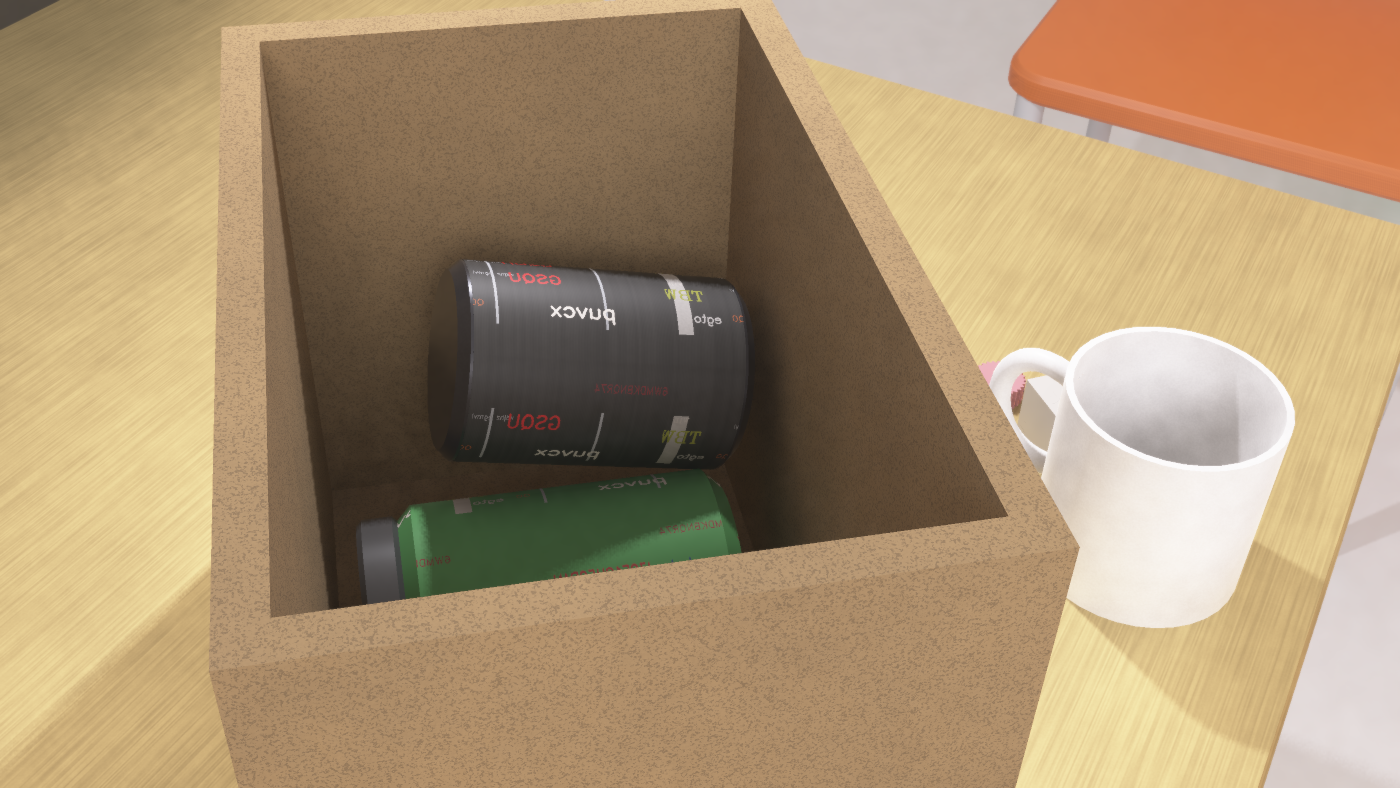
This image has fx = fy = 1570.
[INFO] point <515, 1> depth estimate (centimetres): 106.6
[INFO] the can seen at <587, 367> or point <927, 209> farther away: point <927, 209>
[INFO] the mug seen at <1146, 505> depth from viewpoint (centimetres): 60.9
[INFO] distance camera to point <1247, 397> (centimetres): 65.3
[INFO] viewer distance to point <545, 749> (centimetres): 37.8
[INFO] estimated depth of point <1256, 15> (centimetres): 157.0
